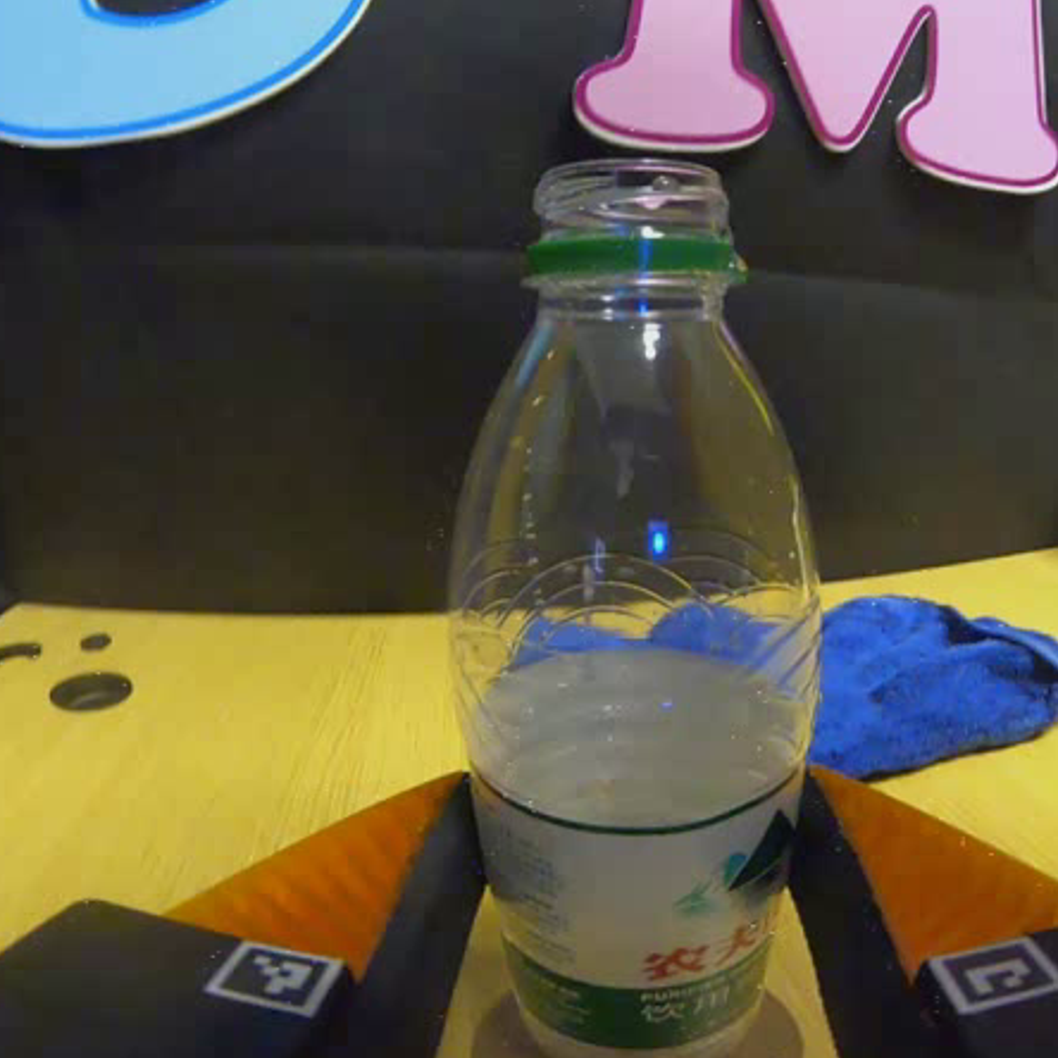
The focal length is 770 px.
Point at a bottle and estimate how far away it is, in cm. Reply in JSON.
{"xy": [630, 587], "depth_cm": 9.3}
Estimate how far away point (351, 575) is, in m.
0.457
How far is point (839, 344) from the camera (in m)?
0.467
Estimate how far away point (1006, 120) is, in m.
0.431
